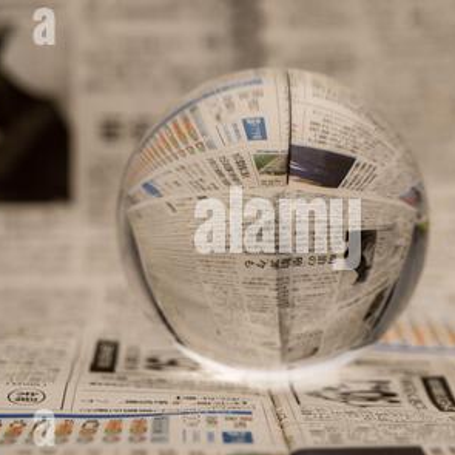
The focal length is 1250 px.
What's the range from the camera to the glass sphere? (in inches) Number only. 12.4
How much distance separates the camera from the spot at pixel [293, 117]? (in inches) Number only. 12.8
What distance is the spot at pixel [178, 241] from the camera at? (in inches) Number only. 12.7
